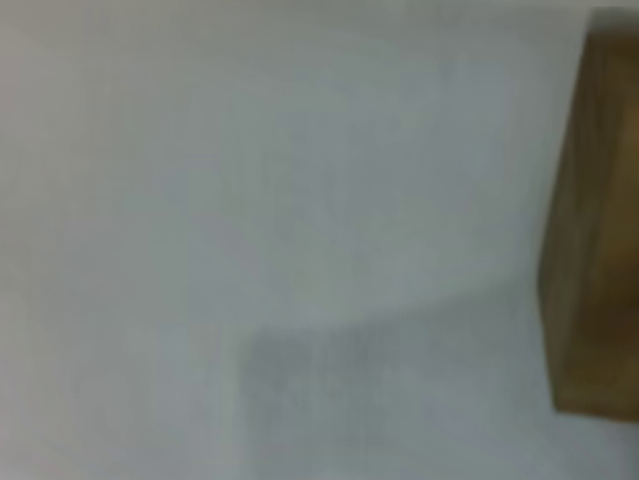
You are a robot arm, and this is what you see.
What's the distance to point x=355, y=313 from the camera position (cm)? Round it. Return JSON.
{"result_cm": 16}
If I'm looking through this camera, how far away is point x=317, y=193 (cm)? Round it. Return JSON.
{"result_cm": 15}
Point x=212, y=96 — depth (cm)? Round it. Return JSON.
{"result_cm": 15}
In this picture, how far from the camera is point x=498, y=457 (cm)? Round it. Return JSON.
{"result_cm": 17}
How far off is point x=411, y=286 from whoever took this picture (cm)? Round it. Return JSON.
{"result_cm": 16}
